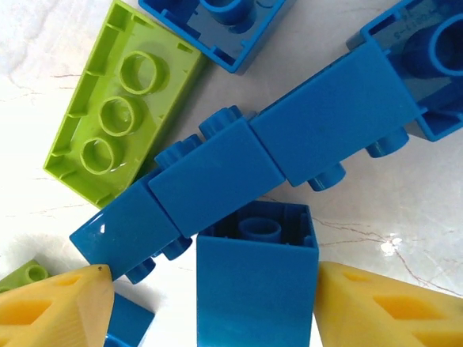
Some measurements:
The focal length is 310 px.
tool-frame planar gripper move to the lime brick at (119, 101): 3.1 cm to the left, then 4.5 cm up
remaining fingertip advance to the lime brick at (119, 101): 3.5 cm
